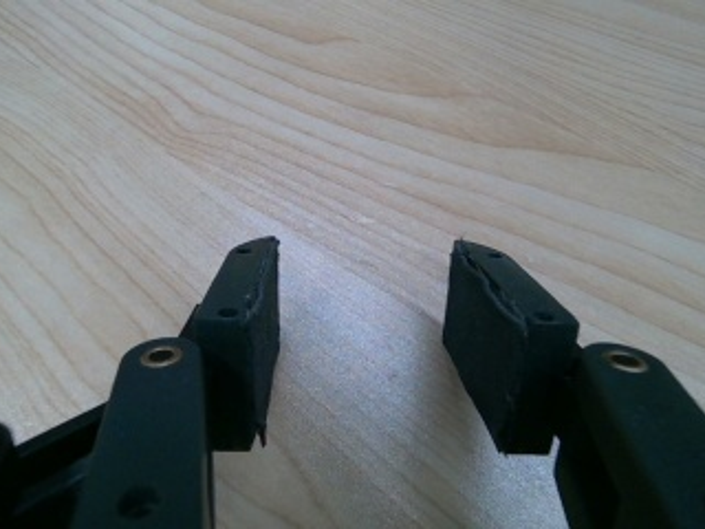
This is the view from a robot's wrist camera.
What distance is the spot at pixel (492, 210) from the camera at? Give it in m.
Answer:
0.134 meters
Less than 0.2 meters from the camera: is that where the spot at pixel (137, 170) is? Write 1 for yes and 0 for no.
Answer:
1
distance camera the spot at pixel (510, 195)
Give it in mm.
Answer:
138 millimeters
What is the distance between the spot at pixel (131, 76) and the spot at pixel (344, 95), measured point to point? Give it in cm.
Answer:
7.4 centimeters
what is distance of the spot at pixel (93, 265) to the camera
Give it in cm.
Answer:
11.6 centimeters
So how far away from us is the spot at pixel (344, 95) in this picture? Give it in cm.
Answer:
15.9 centimeters
